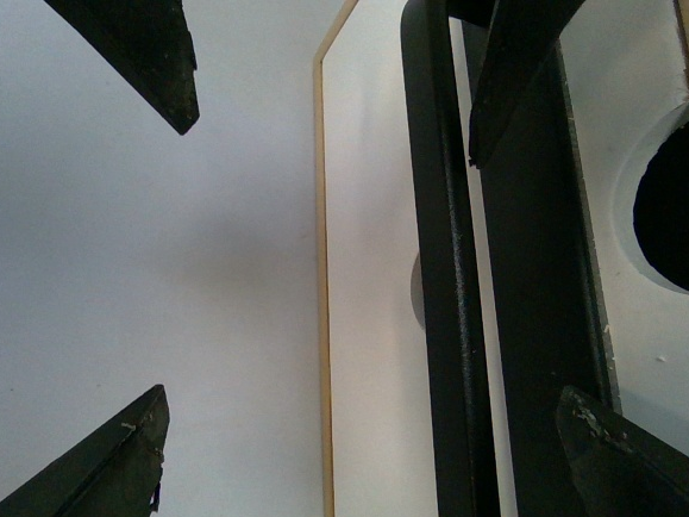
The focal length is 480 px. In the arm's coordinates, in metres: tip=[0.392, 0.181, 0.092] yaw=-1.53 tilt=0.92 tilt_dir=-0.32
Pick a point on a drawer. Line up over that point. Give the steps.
Drawer: at (647, 334)
Where the gripper would land: (199, 422)
Offset right in the picture ≈ 0.052 m
Offset up in the picture ≈ 0.013 m
Picture right, in the arm's axes = (cos(yaw), sin(yaw)) = (cos(-1.53), sin(-1.53)) = (0.041, -0.999)
Picture up, in the arm's axes = (-sin(yaw), cos(yaw)) = (0.999, 0.041)
Move = offset right · picture right + offset up · picture up = 0.052 · (0.041, -0.999) + 0.013 · (0.999, 0.041) = (0.015, -0.051) m
Target = tip + move = (0.392, 0.181) + (0.015, -0.051) = (0.407, 0.130) m
Distance to move = √(0.015² + (-0.051)²) = 0.053 m
Lined up already (within 0.02 m)? 0.053 ≥ 0.02, so no
